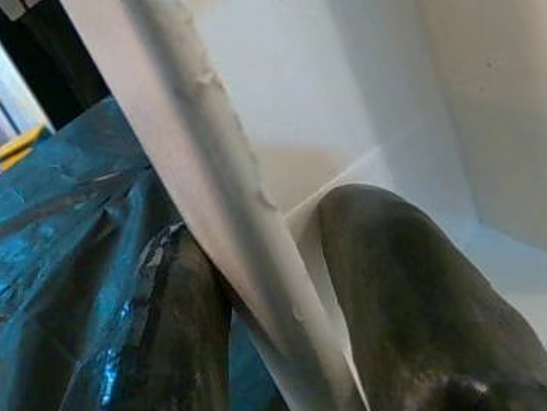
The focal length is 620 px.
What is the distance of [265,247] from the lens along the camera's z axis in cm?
6.7

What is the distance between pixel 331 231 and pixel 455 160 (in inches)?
2.83

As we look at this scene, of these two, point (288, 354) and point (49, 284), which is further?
point (49, 284)

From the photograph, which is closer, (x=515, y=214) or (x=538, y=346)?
(x=538, y=346)

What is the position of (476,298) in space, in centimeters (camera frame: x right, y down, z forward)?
(2.1, 1.0, 6.7)

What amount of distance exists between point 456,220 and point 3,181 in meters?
0.569

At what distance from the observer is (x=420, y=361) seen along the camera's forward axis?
0.207ft

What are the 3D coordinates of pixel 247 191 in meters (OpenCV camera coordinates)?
(-0.003, -0.001, 0.062)

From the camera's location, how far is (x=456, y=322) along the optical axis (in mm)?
64

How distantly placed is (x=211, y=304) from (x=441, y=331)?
0.026m

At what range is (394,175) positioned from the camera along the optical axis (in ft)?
0.452

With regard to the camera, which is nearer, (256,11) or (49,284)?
(256,11)

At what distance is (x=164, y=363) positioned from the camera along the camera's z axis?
0.063 m

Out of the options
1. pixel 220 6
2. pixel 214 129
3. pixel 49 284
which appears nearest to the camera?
pixel 214 129

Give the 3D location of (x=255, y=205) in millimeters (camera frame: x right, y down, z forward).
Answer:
(-2, 0, 64)

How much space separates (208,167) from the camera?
0.060 meters

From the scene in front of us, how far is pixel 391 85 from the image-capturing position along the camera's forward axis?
0.450ft

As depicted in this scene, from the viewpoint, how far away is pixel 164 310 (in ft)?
0.221

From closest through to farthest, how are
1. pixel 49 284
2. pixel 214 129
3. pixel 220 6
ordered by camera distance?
pixel 214 129 < pixel 220 6 < pixel 49 284

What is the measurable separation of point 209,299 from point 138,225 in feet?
1.250

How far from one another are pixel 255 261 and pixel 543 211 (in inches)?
3.92

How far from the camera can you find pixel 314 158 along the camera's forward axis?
121mm

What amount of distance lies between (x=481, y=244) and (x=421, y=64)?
0.152 feet
